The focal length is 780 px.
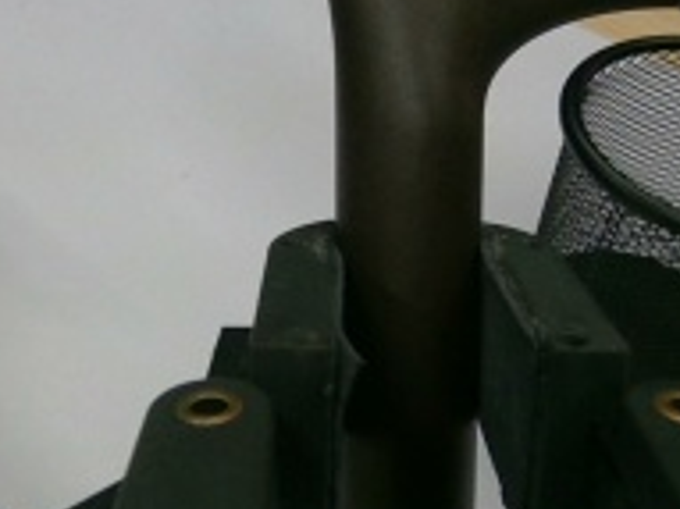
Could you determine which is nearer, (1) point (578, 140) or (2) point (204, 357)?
(1) point (578, 140)

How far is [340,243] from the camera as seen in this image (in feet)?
0.27

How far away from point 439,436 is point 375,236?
2.4 cm

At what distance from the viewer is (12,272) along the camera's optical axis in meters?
0.29

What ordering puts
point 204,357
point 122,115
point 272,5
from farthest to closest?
point 272,5 → point 122,115 → point 204,357

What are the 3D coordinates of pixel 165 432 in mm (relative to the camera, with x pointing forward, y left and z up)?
(64, 14, -15)

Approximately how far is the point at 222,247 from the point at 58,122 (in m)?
0.11

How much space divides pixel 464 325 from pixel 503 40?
0.03 meters

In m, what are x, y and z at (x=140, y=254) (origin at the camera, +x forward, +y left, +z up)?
(0.294, 0.076, 0.000)

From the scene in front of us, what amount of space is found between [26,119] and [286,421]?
1.047 feet

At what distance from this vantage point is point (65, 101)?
35.7 cm

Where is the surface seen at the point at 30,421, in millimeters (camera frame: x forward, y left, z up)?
(244, 98, -53)

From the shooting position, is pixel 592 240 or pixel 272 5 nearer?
pixel 592 240

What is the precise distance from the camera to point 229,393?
69 mm

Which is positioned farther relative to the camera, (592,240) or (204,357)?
(204,357)

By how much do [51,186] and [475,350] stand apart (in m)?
0.27

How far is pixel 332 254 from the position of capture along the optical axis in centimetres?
8.2

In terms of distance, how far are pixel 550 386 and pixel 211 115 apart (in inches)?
12.03

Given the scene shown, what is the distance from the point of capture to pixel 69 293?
28.0 centimetres

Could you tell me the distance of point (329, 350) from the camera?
6.8 centimetres

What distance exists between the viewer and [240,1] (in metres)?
0.42

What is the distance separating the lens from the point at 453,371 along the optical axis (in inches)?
3.34

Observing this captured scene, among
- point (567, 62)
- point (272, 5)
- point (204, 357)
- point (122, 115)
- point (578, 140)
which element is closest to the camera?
point (578, 140)
